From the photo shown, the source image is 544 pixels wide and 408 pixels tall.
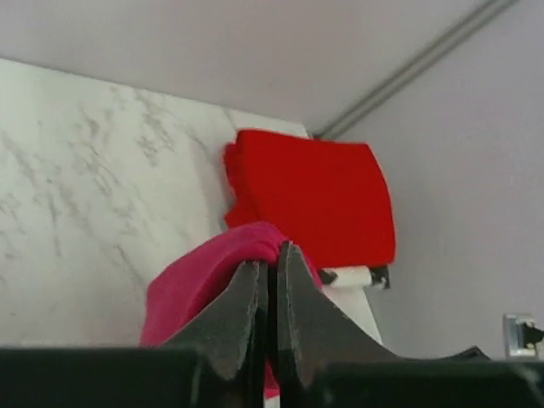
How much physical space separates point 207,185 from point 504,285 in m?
0.485

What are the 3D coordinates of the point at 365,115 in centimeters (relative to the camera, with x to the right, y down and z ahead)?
(18.2, -17.2, 99.4)

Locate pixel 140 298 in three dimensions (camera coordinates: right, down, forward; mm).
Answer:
(-156, 113, 612)

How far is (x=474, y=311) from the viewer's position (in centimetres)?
82.3

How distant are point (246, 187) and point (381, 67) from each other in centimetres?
37.8

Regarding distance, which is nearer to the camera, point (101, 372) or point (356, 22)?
point (101, 372)

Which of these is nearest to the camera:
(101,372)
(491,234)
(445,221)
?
(101,372)

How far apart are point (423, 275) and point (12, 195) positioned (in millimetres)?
654

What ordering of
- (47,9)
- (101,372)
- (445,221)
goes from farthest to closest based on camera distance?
1. (445,221)
2. (47,9)
3. (101,372)

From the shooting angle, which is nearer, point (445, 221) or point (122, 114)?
point (122, 114)

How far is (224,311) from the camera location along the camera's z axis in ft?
0.315

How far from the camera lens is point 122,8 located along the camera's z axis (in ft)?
2.060

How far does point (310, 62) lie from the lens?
0.833 m

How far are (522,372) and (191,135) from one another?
78.9 cm

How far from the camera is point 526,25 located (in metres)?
0.777

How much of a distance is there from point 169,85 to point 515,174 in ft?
1.817

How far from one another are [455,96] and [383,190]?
0.219 metres

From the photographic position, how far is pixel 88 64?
700 mm

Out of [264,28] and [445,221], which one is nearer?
[264,28]

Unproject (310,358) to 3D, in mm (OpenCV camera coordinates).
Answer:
(6, 22, 73)

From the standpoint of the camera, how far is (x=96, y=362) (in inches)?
1.36

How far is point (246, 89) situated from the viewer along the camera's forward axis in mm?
854

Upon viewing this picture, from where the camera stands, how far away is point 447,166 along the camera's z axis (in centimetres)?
86.8
